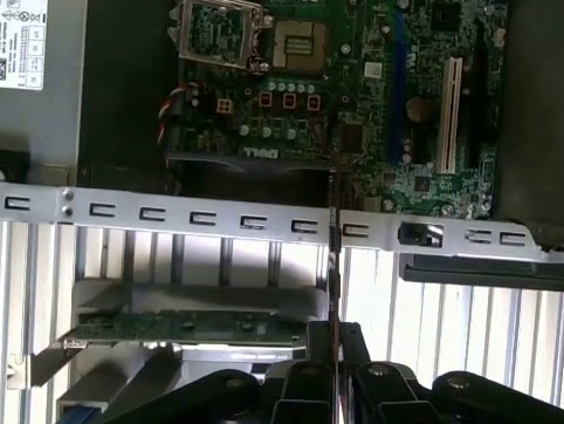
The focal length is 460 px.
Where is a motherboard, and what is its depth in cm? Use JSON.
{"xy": [338, 33], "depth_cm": 35.3}
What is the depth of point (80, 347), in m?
0.29
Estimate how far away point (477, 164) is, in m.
0.35
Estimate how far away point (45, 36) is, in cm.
21.4
